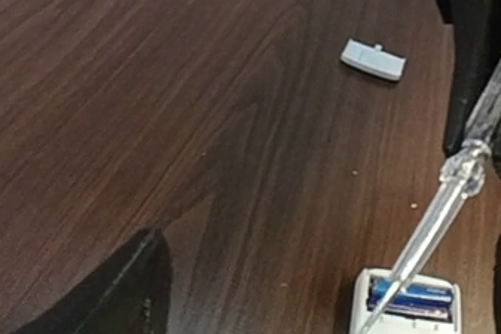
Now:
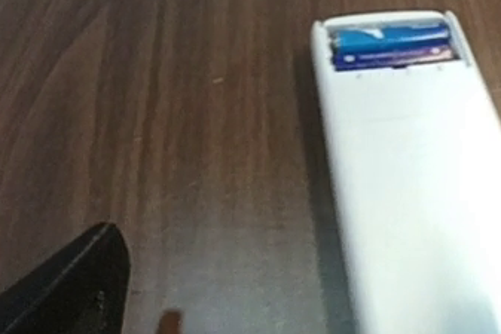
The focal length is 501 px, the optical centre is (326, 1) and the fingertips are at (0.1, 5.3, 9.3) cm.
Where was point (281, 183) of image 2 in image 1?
out of view
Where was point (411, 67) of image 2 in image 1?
[417, 320]
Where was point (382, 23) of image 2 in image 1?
[409, 281]
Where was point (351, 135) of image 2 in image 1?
out of view
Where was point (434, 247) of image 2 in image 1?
out of view
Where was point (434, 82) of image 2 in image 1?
out of view
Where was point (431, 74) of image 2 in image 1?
[429, 331]
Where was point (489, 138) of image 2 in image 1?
out of view
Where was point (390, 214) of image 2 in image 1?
out of view
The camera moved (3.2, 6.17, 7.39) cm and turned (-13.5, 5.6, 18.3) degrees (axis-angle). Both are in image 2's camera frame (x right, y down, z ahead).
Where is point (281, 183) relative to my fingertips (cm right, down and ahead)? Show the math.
In image 1: out of view, so can't triangulate
Estimated depth ≈ 14.7 cm
Right of the camera ≈ -1.4 cm
Down from the camera ≈ 5.6 cm
From the fingertips = (right, down, depth) − fingertips = (-1.4, 5.6, 14.7) − (0.1, 5.3, 9.3) = (-1.5, 0.3, 5.4) cm
Is that point where the fingertips would close? no
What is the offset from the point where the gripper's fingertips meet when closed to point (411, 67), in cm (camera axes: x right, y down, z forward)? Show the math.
In image 1: (417, 320)
Lens distortion: too large to triangulate
Estimated depth ≈ 16.4 cm
Right of the camera = (x − centre x) × depth / focal length = (411 − 326) × 16.4 / 501 = 2.8 cm
Down from the camera = (y − centre y) × depth / focal length = (67 − 1) × 16.4 / 501 = 2.2 cm
From the fingertips = (right, down, depth) − fingertips = (2.8, 2.2, 16.4) − (0.1, 5.3, 9.3) = (2.7, -3.1, 7.1) cm
Is that point where the fingertips would close? no
